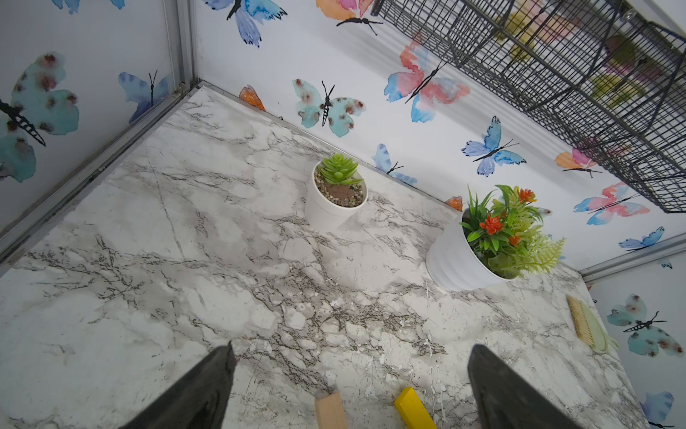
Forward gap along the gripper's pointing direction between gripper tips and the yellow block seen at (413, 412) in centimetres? 11.2
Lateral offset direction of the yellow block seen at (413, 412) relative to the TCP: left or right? right
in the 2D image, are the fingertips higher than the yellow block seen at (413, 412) yes
